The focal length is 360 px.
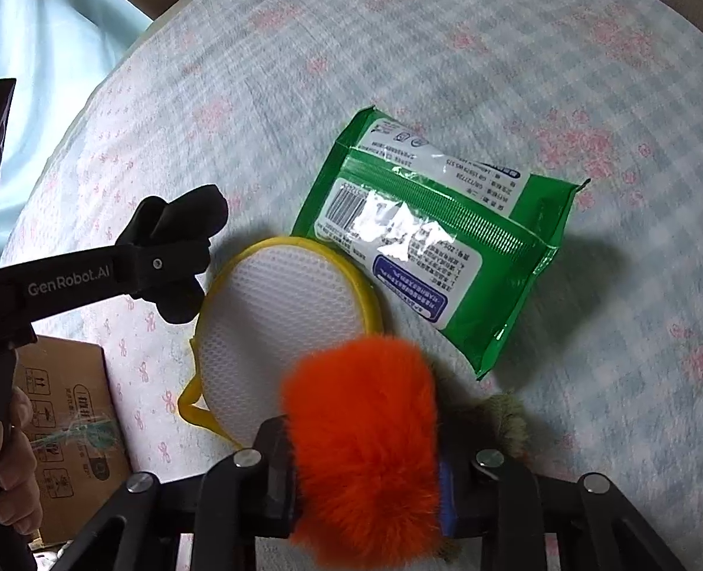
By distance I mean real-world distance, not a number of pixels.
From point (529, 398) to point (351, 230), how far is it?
0.097m

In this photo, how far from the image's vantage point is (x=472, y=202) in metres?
0.114

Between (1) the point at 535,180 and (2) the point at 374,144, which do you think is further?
(2) the point at 374,144

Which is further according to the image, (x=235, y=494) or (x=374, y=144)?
(x=374, y=144)

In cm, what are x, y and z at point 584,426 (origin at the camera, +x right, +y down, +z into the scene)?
(8.8, 5.3, 10.9)

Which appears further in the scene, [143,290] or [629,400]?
[143,290]

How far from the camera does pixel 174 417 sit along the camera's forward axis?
0.683ft

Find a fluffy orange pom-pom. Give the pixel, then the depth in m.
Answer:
(364, 443), 0.077 m

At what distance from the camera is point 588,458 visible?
10.4 cm

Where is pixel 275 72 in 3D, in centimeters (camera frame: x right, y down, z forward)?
(-5.8, -15.8, 23.2)

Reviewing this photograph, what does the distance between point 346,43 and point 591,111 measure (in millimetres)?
163

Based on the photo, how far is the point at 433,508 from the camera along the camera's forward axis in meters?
0.070

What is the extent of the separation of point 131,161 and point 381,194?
304mm

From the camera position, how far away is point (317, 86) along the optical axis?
0.208 m

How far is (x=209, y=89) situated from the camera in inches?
10.55

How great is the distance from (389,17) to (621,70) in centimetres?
15.3

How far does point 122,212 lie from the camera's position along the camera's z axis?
28.9cm

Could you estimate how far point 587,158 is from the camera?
13.1cm
